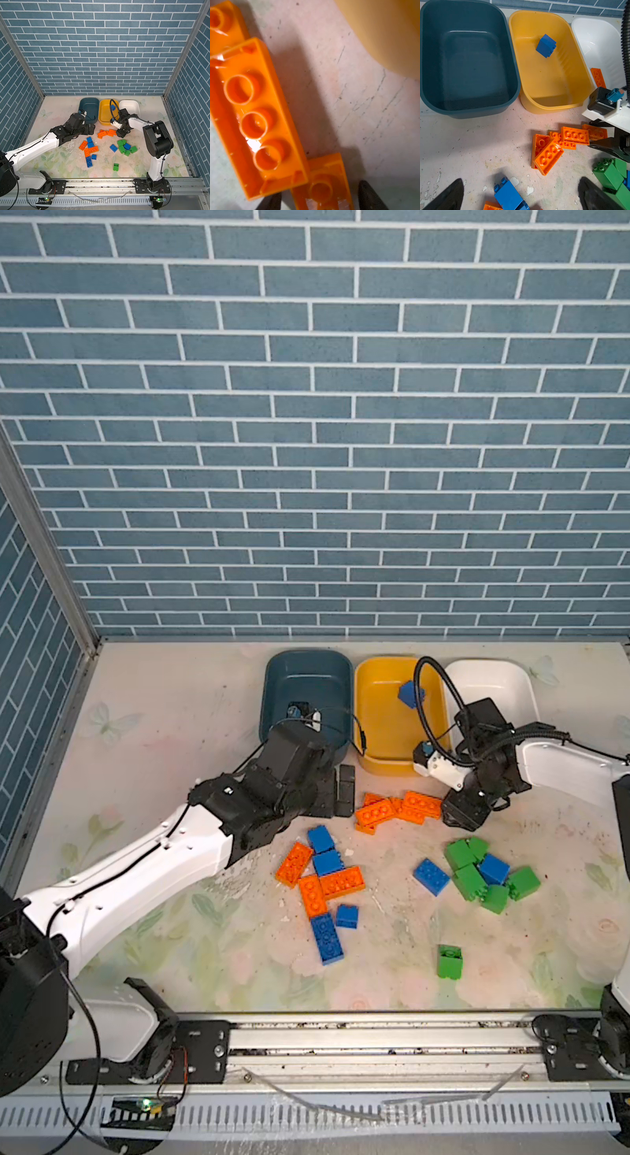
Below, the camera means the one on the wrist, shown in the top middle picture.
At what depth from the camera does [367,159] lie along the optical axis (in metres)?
0.092

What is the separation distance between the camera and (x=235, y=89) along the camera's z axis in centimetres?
7.1

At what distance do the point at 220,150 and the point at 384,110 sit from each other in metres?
0.104

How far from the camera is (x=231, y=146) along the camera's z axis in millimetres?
73

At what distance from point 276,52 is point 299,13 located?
2.3 centimetres

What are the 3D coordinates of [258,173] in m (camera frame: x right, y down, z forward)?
(-0.031, 0.035, 0.080)

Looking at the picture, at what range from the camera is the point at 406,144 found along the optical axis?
3.54 inches

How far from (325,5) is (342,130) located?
0.217 feet

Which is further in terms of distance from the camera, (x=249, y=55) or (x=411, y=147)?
(x=411, y=147)

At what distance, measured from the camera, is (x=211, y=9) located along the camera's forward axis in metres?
0.068

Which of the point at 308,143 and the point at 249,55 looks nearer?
the point at 249,55

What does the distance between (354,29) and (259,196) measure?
0.311ft

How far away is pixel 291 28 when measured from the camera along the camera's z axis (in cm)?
8.1

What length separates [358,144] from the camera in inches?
3.58

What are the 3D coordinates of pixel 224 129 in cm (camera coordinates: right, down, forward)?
(-4.3, 1.1, 7.2)

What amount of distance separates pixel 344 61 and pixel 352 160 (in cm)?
5.7

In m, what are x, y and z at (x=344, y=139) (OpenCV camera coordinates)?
(0.019, 0.020, 0.091)

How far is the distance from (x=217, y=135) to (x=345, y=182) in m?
0.081

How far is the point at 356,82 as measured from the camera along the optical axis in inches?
3.32

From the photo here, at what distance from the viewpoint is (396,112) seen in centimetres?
8.7
